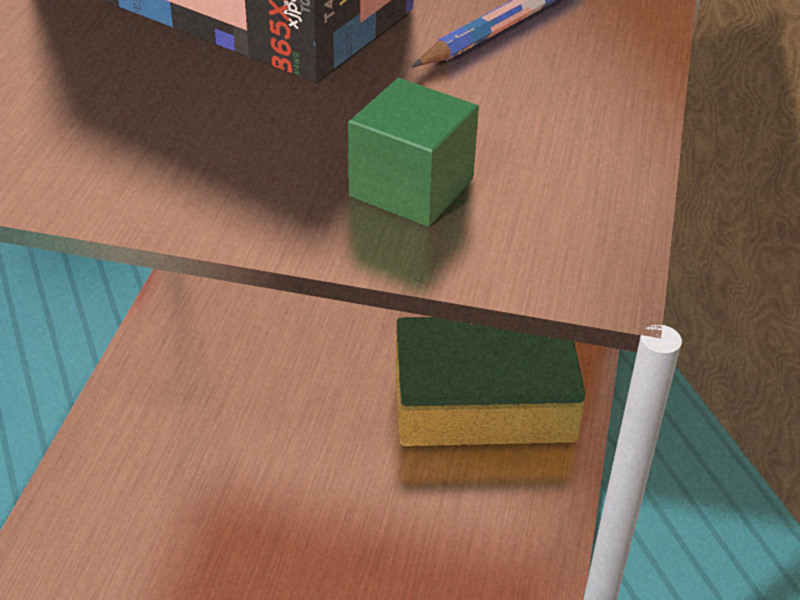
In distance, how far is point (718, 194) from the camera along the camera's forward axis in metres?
0.748

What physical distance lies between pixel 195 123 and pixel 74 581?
24.8cm

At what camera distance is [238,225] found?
354 mm

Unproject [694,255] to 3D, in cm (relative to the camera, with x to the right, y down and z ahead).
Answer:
(19.3, -2.9, 79.2)

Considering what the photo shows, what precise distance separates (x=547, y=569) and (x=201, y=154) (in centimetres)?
27.2

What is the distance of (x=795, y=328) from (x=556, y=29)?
33.8 centimetres

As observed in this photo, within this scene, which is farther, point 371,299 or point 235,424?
point 235,424

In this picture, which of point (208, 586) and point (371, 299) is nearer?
point (371, 299)

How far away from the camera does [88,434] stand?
602 mm

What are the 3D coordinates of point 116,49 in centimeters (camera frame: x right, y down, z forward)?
(-10.0, -8.8, 42.4)

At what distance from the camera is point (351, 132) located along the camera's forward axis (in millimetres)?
348

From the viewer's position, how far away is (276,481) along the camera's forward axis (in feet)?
1.912

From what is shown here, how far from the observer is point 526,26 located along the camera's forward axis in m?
0.442

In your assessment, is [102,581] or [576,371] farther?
[576,371]

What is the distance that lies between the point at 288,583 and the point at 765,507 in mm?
233

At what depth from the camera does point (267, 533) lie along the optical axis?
22.05 inches

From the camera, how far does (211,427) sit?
0.607 metres
